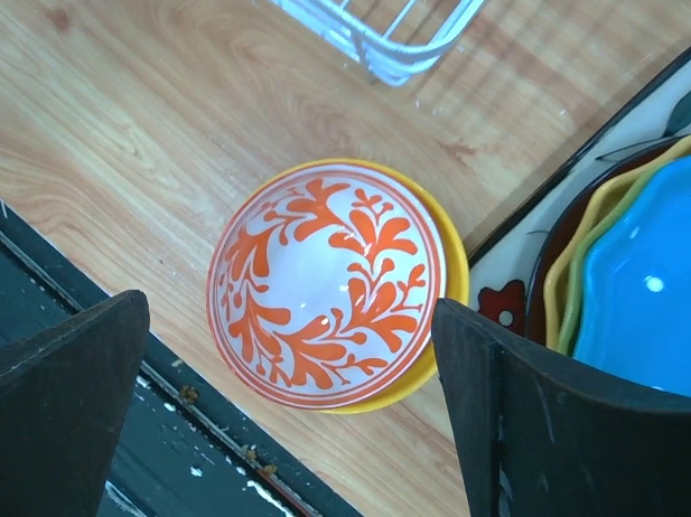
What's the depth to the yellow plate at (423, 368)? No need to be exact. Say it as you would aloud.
twenty-four centimetres

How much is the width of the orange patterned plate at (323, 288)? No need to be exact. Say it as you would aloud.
eleven centimetres

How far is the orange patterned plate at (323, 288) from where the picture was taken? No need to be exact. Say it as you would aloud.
twenty-six centimetres

